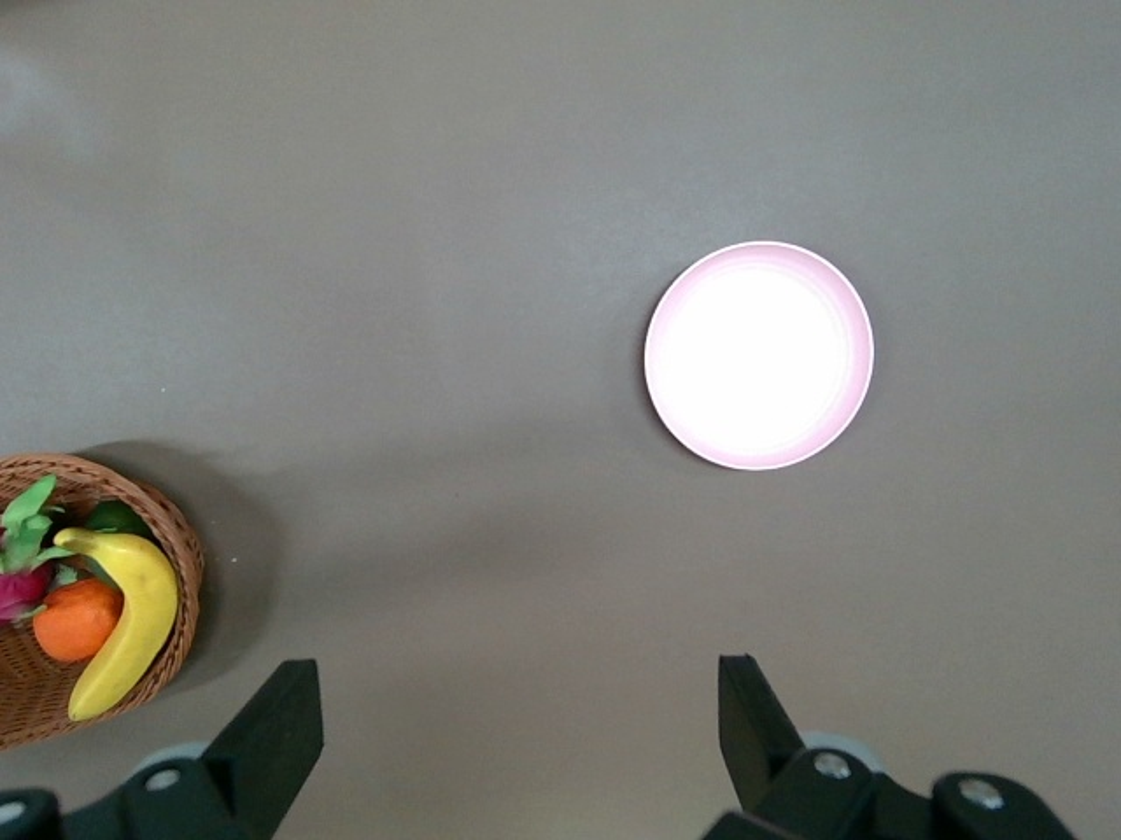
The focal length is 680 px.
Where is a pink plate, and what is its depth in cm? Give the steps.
Position in the image: (761, 333)
Edges: (645, 356), (873, 356)
Span in the image = 873 - 645 = 228 px
Actual span ≈ 19.5 cm
Depth = focal length × actual span / span in the image = 680 × 19.5 / 228 = 58.2 cm
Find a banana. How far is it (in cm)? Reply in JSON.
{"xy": [137, 567], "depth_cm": 52.8}
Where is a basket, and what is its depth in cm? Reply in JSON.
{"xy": [37, 683], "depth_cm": 62.1}
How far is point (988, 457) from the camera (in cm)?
61.0
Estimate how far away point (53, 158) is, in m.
0.598
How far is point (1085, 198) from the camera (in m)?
0.579
